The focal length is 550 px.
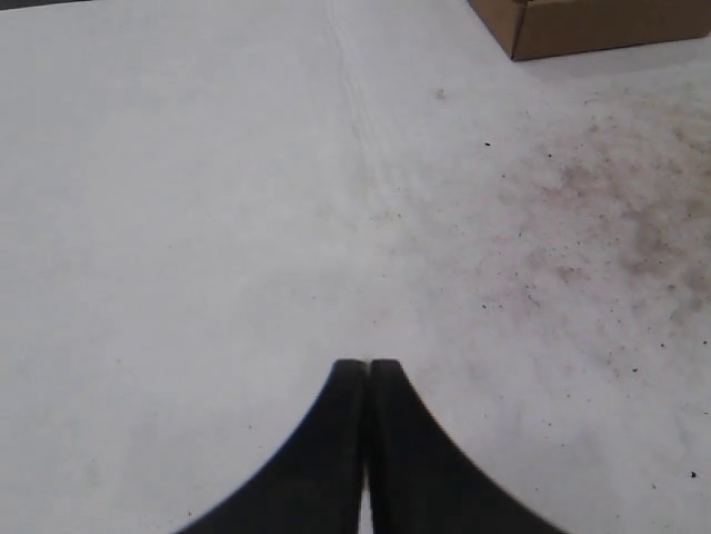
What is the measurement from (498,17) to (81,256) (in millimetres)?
307

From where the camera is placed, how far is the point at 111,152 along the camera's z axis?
0.317 m

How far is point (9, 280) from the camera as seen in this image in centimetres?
25.5

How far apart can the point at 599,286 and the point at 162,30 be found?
13.86 inches

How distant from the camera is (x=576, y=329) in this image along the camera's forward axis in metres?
0.233

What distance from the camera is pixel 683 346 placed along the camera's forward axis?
22.8cm

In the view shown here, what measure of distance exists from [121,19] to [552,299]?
0.381 meters

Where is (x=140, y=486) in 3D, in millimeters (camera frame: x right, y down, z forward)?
(-75, 84, 192)

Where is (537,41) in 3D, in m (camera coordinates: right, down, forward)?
(0.121, -0.135, 0.369)

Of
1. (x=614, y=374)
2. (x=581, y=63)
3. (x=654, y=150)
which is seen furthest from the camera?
(x=581, y=63)

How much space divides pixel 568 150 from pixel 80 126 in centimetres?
28.9

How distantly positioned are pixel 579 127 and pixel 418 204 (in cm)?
11.9

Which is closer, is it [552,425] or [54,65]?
[552,425]

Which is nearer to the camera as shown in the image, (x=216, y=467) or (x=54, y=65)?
(x=216, y=467)

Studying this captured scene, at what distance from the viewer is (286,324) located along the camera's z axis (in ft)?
0.775

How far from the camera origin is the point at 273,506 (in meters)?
0.065

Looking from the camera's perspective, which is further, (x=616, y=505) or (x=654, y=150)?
(x=654, y=150)

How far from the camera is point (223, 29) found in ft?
1.358

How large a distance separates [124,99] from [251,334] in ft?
0.675

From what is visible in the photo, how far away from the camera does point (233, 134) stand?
0.328 meters

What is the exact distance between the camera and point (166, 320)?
0.238 metres

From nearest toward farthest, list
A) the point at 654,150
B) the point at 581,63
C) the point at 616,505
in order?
the point at 616,505 → the point at 654,150 → the point at 581,63

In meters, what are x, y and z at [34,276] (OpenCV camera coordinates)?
(-0.149, 0.015, 0.256)
